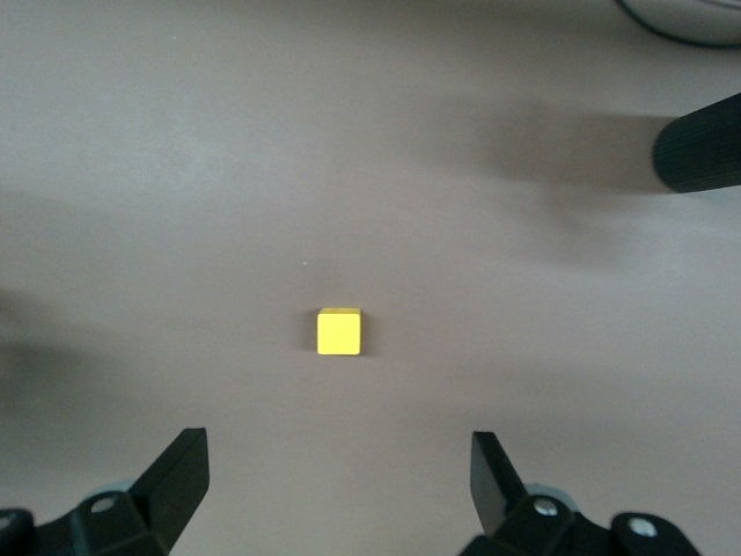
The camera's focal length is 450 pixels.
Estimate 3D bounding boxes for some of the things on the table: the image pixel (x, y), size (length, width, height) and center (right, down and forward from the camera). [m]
1. yellow cube: [338, 329], [0.053, 0.049, 0.047], [-0.036, 0.063, 0.555] m

